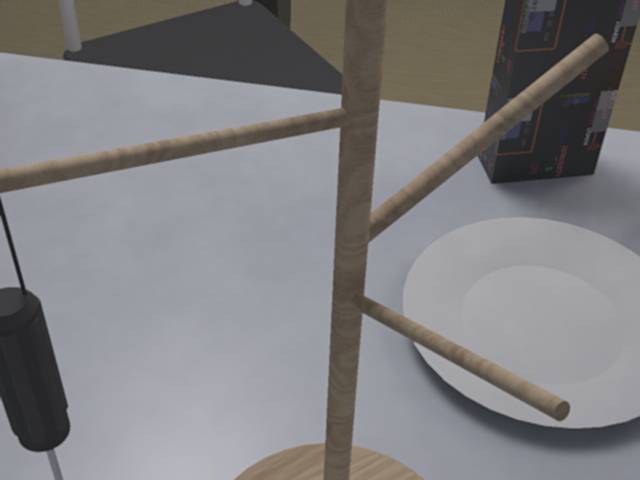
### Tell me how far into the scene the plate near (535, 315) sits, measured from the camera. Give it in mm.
Roughly 663mm.

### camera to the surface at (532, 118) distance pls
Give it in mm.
About 740mm.

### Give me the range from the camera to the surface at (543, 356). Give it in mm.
Maybe 634mm.

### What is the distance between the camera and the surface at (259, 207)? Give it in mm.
The depth is 752mm.

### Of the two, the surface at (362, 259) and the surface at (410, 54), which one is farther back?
The surface at (410, 54), it's more distant.

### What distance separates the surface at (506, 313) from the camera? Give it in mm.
Its depth is about 664mm.

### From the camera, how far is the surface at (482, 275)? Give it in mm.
Depth: 692mm.

